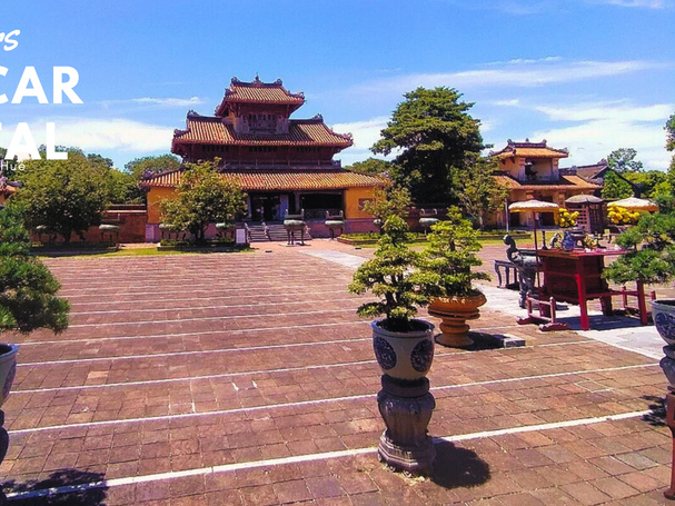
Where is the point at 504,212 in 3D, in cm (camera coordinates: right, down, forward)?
(1427, -344, 3725)

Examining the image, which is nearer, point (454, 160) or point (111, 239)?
point (111, 239)

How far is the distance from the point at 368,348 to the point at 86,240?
26990mm

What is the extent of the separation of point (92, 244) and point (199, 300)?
66.3 ft

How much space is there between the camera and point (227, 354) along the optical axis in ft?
22.8

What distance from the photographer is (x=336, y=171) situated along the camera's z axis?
3499 cm

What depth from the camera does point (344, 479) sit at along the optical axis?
3.47 metres

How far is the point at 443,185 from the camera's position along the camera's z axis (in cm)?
3617

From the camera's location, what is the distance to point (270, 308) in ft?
33.6

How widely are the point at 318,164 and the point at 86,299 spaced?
86.0 feet

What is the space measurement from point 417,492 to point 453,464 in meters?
0.51

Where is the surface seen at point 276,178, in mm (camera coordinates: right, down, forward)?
(-4583, -5627, 33112)

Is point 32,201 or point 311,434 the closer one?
point 311,434

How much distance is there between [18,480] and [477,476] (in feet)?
11.8

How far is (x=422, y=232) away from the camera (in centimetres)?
3360

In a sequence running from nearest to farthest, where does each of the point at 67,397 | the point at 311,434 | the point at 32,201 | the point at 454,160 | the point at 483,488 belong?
the point at 483,488
the point at 311,434
the point at 67,397
the point at 32,201
the point at 454,160

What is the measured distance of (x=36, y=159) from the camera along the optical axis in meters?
32.8

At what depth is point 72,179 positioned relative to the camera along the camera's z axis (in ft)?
82.6

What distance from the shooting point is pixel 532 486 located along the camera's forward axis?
336 centimetres

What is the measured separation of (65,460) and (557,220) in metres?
11.0

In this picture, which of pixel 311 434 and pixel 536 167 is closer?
pixel 311 434

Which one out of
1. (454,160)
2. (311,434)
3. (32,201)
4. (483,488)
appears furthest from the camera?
(454,160)

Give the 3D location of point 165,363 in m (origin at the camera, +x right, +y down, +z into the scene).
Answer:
(-2.53, 1.61, 6.52)
